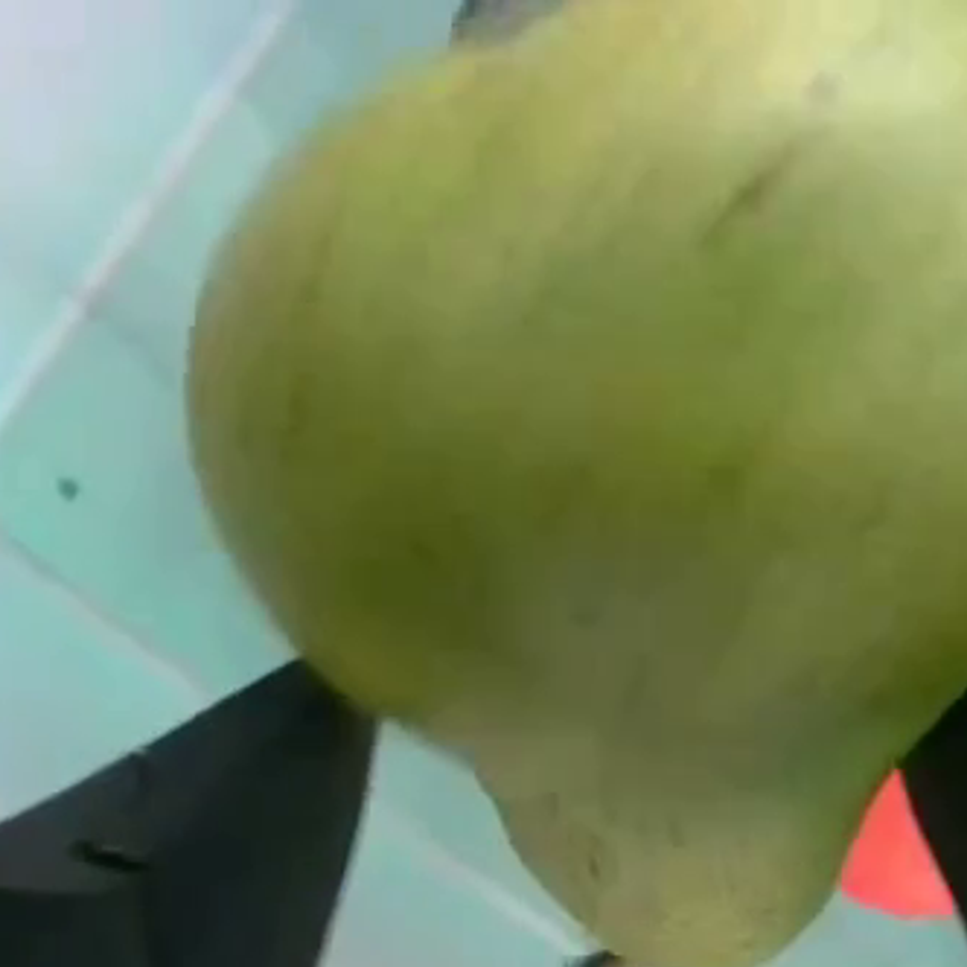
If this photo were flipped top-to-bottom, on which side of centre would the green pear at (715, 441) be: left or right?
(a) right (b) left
a
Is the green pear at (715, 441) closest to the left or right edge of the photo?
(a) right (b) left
a
